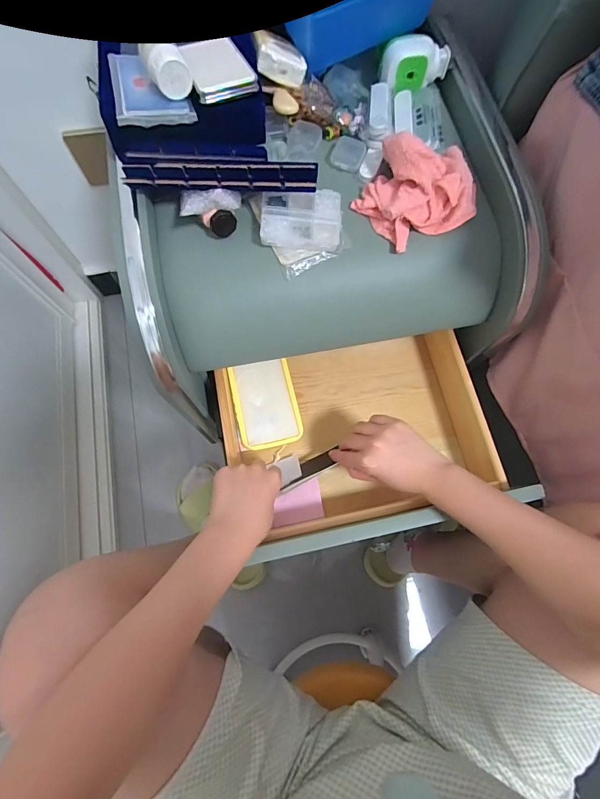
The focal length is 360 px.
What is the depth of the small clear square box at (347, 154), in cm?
41.1
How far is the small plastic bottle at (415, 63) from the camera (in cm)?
42.0
